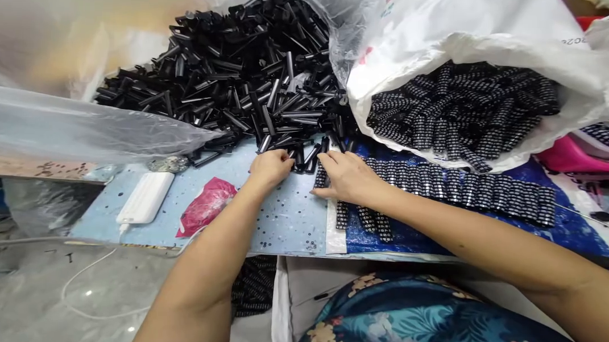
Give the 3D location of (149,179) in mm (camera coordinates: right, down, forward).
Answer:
(-364, 26, 431)

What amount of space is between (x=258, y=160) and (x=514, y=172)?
0.533m

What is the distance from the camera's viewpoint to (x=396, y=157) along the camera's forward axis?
408 millimetres

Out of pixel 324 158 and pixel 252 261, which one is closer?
pixel 324 158

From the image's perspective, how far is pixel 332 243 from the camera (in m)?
0.331

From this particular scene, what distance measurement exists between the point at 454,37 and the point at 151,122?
22.29 inches

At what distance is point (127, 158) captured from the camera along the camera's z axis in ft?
1.410

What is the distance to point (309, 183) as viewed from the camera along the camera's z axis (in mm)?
402

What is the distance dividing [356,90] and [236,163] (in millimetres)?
358

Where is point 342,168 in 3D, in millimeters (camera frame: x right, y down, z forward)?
(63, -7, 294)

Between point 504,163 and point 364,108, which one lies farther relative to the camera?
point 504,163

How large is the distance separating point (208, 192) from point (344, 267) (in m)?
0.347

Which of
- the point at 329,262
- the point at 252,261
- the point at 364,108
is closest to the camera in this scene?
the point at 364,108

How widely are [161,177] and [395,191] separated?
510 millimetres

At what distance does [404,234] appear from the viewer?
1.066ft

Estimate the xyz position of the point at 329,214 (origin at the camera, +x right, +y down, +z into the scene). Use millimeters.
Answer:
(51, 112, 355)

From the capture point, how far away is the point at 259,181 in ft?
1.034

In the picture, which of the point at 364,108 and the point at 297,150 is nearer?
the point at 364,108

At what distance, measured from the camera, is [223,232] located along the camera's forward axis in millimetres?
259

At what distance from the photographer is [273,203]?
387 millimetres

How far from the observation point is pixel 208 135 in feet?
1.452

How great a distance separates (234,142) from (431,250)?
501mm

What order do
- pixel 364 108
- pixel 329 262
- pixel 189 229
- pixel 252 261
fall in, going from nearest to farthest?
pixel 364 108, pixel 189 229, pixel 329 262, pixel 252 261
